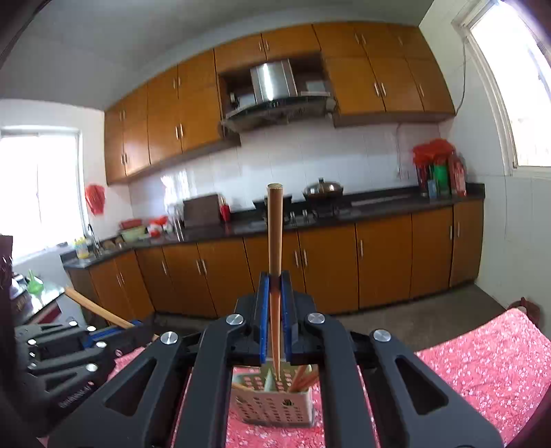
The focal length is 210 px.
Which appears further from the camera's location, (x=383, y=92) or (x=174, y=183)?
(x=174, y=183)

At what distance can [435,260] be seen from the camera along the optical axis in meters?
1.244

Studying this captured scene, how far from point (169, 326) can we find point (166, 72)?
97.90 inches

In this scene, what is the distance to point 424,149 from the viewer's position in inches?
58.58

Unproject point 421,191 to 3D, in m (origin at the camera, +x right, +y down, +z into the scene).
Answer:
(1.336, -0.293, 1.592)

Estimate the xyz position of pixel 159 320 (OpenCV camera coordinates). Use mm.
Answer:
(-1150, 962, 1743)

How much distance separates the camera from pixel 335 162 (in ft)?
5.953

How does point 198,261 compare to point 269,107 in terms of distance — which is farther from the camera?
point 198,261

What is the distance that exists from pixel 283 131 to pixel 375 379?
201.5 centimetres

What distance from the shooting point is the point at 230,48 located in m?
1.401

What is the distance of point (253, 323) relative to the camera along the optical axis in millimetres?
78

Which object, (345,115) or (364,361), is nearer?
(364,361)

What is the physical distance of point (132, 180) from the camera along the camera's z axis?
84.54 inches

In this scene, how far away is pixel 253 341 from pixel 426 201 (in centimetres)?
174.7

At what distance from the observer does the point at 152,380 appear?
4.3cm

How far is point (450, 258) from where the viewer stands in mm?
1212

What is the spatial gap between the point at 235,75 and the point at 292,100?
0.707m

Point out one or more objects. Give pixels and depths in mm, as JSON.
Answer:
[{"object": "holder", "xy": [271, 406], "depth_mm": 229}]
